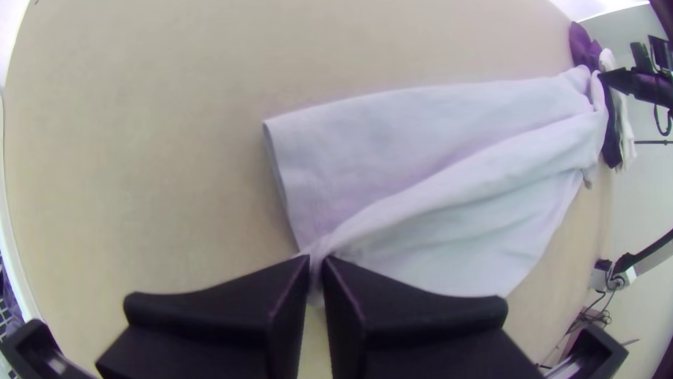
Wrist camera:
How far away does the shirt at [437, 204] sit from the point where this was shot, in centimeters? Looking through the camera, the shirt at [437, 204] is about 15.3 centimeters away.
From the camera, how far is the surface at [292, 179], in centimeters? The surface at [292, 179] is at a depth of 13.3 centimeters.
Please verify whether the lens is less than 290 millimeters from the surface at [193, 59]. yes
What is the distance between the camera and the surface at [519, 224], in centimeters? In camera coordinates, the surface at [519, 224] has a depth of 18.9 centimeters.
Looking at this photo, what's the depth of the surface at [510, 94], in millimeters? The depth of the surface at [510, 94] is 180 millimeters.
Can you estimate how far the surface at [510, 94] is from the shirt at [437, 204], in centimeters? A straight line from the shirt at [437, 204] to the surface at [510, 94] would be 13.5 centimeters long.
